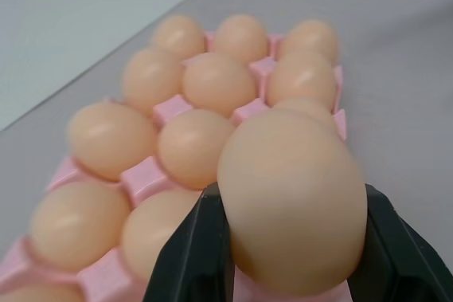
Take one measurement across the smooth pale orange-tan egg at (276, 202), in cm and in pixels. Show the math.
True size ≈ 3.3 cm
Edge pixels: (226, 212), (364, 185)
Size in pixels = sqrt((364 - 226)^2 + (212 - 185)^2) = 141 px
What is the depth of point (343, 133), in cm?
16.4
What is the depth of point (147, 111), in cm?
17.1
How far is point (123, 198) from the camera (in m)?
0.13
